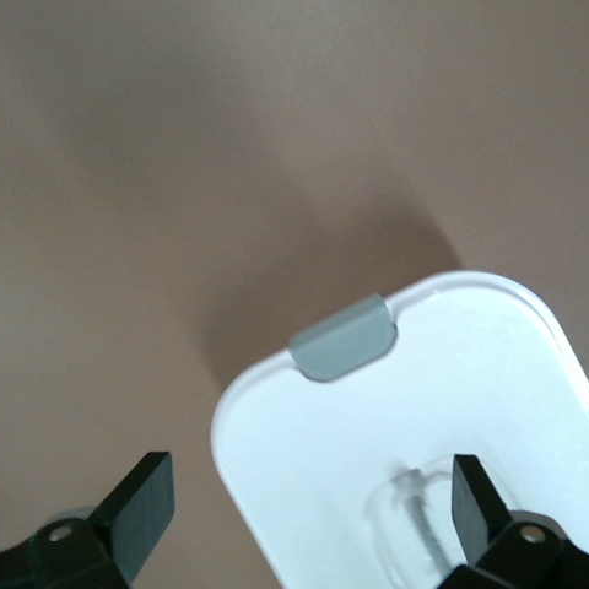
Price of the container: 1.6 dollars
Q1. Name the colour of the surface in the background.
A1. Brownish beige

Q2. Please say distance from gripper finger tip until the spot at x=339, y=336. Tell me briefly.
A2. Roughly 4.8 inches.

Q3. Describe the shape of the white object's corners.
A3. The white object's corners are rounded.

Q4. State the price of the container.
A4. The container's price is 1.6 dollars.

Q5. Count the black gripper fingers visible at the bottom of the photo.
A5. There are two black gripper fingers.

